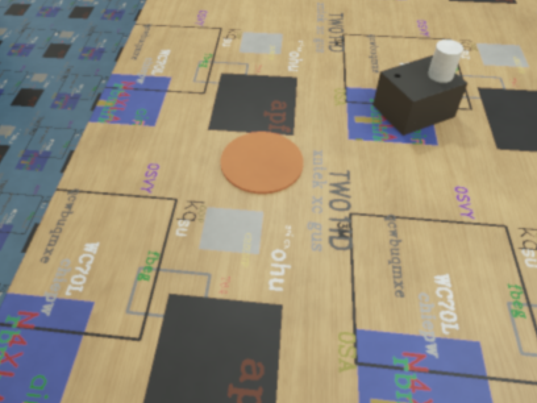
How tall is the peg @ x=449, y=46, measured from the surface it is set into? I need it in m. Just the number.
0.040

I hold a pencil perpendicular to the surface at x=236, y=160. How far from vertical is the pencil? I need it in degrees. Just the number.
0

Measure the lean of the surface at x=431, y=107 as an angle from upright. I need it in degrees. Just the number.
0

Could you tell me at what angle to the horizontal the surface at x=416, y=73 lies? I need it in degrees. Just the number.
0

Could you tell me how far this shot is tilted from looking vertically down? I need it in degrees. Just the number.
39

